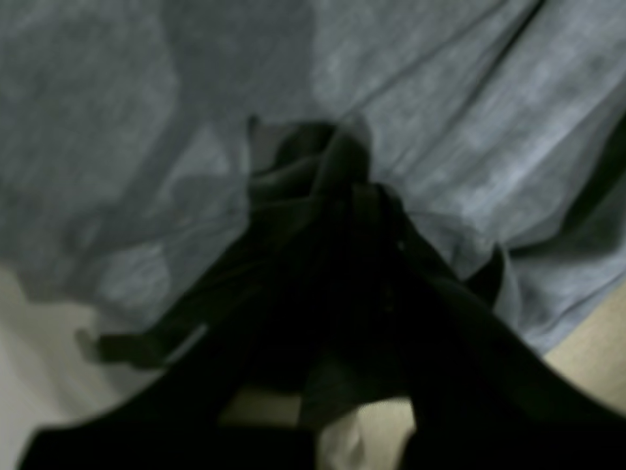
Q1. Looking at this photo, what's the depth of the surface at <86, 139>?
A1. ~117 mm

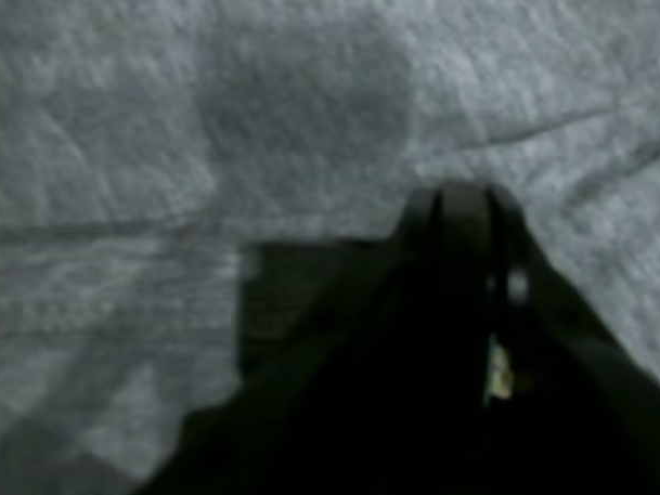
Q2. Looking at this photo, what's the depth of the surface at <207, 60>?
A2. ~124 mm

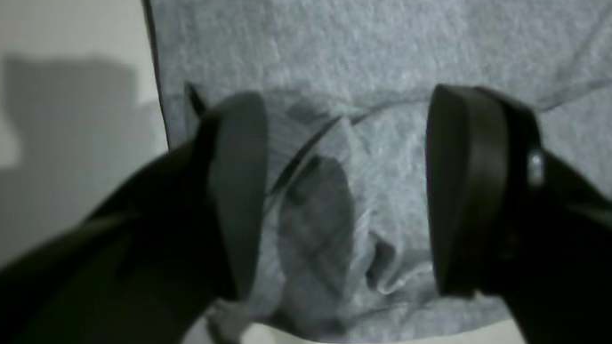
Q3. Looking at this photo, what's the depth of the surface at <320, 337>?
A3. ~205 mm

